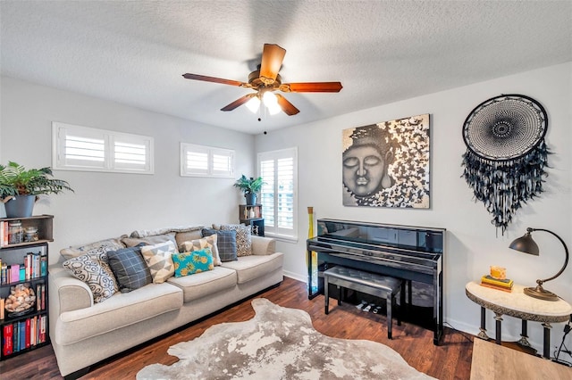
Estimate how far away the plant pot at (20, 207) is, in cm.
224.7
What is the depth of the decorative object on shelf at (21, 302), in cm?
225.6
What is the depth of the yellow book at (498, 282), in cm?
226.6
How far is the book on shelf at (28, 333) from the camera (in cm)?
225.8
